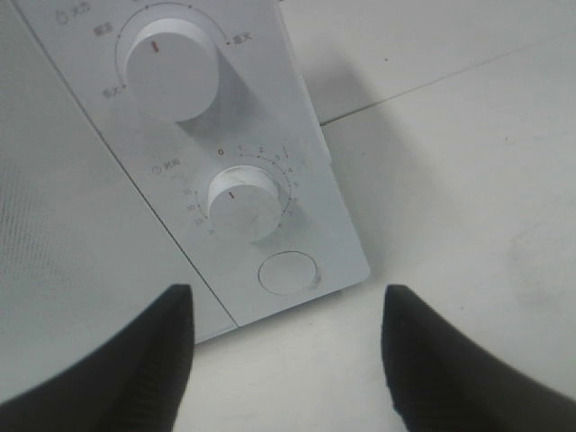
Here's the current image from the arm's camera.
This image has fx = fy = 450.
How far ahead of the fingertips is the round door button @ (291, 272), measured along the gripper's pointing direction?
13.3 cm forward.
